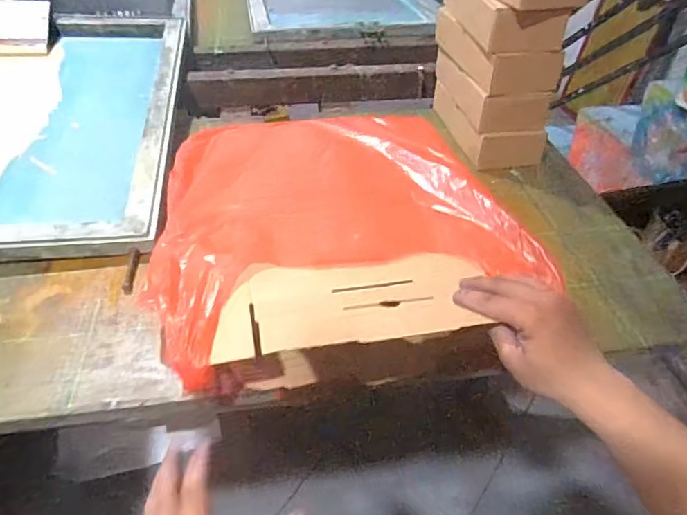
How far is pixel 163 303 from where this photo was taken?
0.479 m

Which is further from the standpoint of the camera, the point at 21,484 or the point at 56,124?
the point at 21,484

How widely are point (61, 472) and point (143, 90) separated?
1.058 metres

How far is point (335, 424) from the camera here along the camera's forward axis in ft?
4.430

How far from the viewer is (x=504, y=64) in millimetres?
738

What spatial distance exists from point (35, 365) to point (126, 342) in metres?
0.085

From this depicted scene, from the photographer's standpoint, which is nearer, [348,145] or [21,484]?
[348,145]

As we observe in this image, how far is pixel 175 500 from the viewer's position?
320mm

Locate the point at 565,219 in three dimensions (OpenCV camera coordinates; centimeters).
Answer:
(31.7, -5.4, 74.4)

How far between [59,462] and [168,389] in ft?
3.716

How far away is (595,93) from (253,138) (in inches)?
76.02

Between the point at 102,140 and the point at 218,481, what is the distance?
84.8 cm

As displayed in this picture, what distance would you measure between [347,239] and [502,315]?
215 millimetres

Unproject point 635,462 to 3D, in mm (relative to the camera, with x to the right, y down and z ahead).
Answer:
(195, 137, 347)

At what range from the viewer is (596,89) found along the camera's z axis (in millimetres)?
2152

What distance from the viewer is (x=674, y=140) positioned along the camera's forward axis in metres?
1.565

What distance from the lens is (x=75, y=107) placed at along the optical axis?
880 mm

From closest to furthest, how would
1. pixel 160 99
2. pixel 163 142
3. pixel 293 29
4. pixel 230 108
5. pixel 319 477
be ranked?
pixel 163 142 → pixel 160 99 → pixel 230 108 → pixel 293 29 → pixel 319 477

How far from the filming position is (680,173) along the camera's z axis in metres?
1.573

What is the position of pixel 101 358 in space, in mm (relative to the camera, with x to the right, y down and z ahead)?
(-249, 104, 542)

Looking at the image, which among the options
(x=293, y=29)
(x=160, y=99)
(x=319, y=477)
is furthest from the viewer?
(x=319, y=477)

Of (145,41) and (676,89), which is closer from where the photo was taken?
(145,41)

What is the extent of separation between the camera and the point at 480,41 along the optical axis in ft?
2.446
